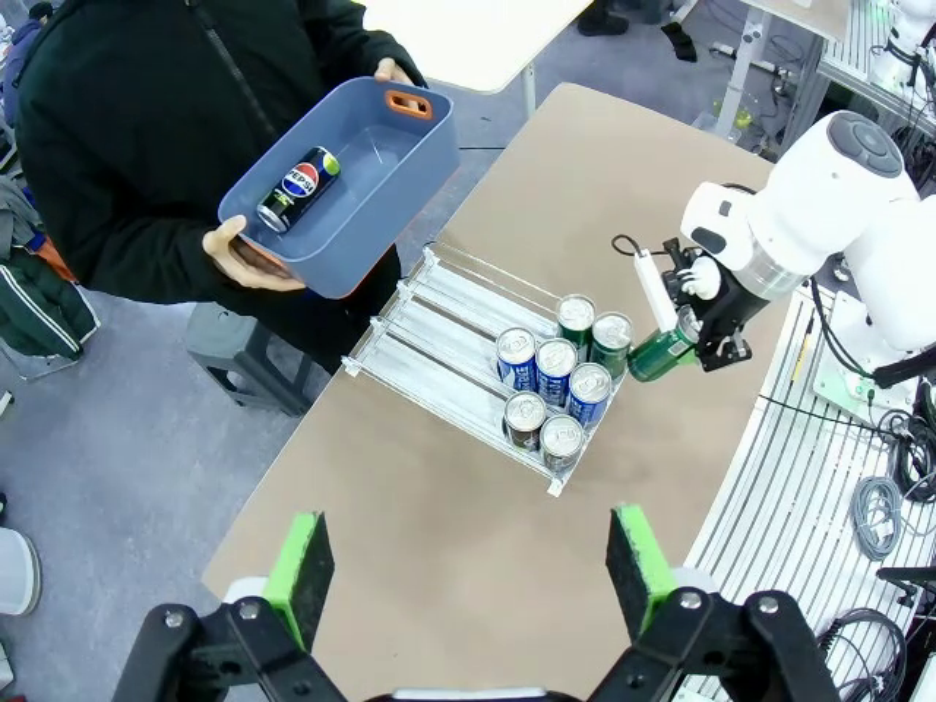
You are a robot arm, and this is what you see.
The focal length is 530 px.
Not the length, the width: how wide is the blue-and-white can at x=590, y=383 in cm?
4.7 centimetres.
